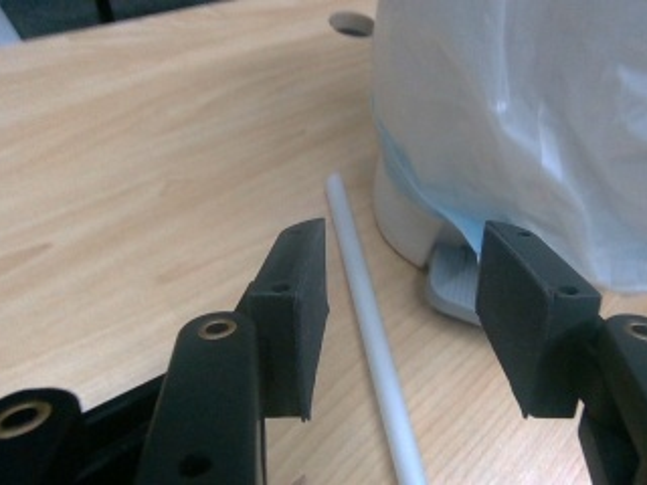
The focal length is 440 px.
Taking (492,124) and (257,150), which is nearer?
(492,124)

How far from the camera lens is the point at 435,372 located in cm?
22.4

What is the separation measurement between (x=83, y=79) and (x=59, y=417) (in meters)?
0.344

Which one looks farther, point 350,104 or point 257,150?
point 350,104

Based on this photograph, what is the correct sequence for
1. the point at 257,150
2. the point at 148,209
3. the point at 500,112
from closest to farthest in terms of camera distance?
the point at 500,112, the point at 148,209, the point at 257,150

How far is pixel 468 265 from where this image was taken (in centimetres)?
23.1

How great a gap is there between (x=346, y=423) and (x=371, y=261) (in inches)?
3.75

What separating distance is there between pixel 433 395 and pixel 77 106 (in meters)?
0.301

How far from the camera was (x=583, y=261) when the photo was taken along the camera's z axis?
0.171m

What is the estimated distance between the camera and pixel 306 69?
0.376m

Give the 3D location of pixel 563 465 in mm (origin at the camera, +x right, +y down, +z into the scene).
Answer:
(116, 108, 201)

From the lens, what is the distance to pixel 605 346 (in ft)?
0.215

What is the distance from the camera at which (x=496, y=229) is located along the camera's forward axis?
10.1 cm

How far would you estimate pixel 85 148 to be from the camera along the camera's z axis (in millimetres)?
297

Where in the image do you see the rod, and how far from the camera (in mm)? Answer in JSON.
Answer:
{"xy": [371, 334], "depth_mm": 230}

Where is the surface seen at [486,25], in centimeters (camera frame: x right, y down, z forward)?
(4.8, -6.4, 12.4)

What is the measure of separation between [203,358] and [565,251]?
0.159m

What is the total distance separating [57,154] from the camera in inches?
11.46
